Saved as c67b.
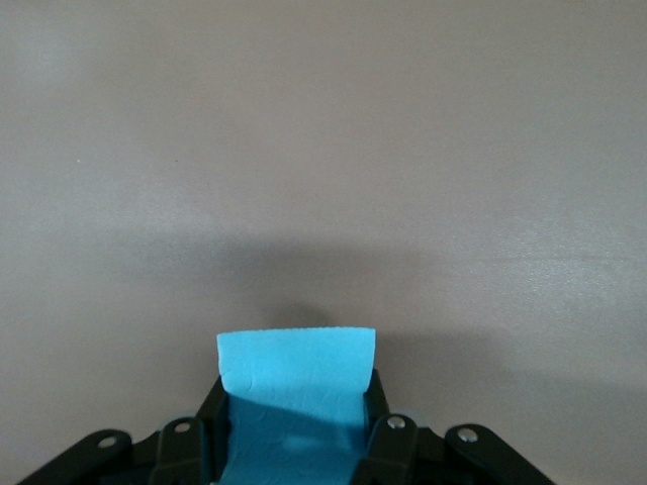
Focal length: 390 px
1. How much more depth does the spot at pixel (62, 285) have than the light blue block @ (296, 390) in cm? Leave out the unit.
15.3
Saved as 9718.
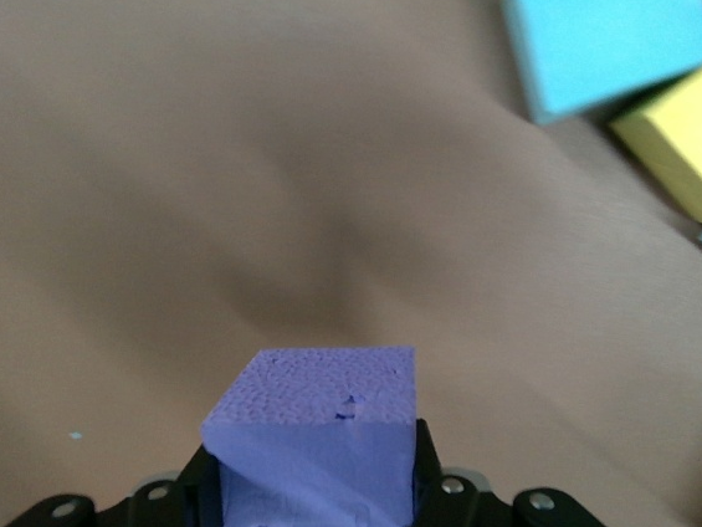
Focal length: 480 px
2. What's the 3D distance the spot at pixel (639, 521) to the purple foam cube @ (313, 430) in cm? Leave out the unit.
25.0
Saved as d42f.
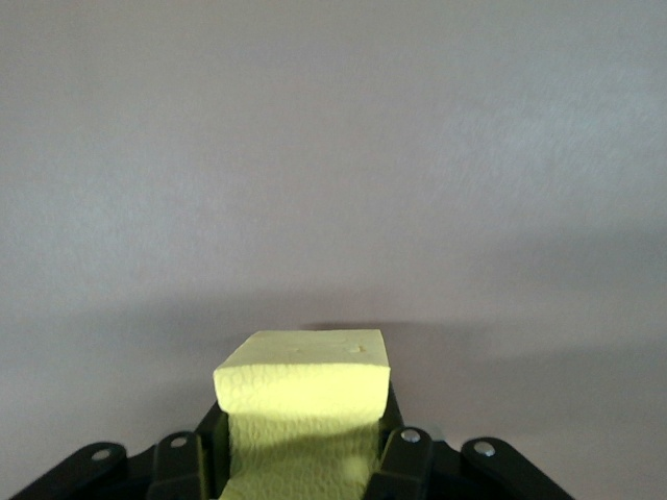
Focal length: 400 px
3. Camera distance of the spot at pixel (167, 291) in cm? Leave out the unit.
22.8
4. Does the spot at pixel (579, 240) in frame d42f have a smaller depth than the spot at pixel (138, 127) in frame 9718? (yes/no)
yes
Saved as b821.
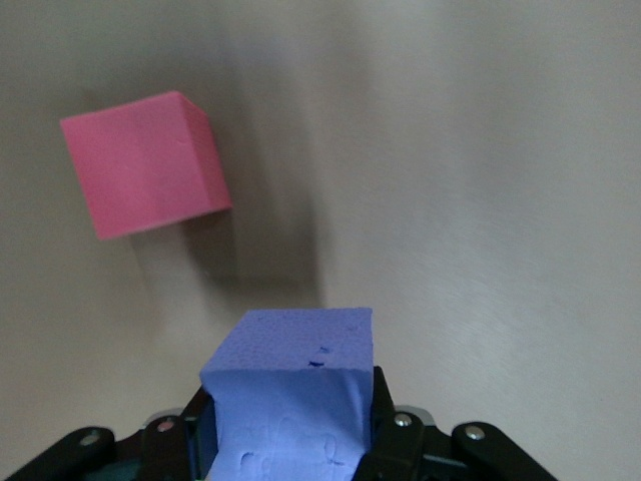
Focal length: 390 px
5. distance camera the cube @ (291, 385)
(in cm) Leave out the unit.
12.5
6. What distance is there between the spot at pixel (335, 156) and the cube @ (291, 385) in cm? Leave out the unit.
15.6
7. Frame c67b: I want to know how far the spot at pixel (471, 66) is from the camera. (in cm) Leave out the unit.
23.6
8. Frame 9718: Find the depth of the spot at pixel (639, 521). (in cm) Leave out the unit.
27.1
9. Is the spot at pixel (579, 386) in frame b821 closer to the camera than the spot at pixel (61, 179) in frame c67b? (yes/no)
yes
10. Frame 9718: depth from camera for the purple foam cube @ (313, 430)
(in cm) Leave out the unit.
12.6
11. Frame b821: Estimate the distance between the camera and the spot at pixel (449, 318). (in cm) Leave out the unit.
25.4
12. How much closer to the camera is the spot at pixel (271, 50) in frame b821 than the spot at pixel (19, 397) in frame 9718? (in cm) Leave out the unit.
14.7
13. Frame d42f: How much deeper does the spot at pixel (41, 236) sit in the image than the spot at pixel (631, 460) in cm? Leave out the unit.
3.6
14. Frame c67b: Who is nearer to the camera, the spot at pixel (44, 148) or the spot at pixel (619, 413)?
spot at pixel (619, 413)
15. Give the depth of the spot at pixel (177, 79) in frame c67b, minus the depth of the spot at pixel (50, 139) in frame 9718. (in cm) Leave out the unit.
-4.9
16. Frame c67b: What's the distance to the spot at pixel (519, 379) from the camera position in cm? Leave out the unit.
22.1
